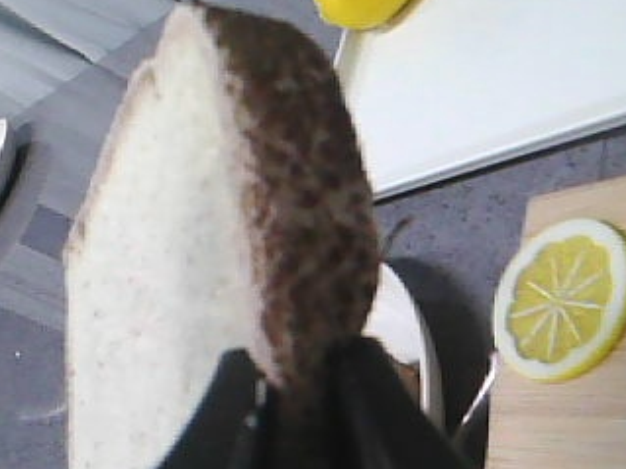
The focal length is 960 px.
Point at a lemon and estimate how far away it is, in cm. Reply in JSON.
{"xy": [566, 293], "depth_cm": 32.3}
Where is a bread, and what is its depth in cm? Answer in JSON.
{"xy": [226, 234], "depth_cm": 12.0}
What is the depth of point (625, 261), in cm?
31.0
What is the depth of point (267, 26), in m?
0.125
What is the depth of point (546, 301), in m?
0.327
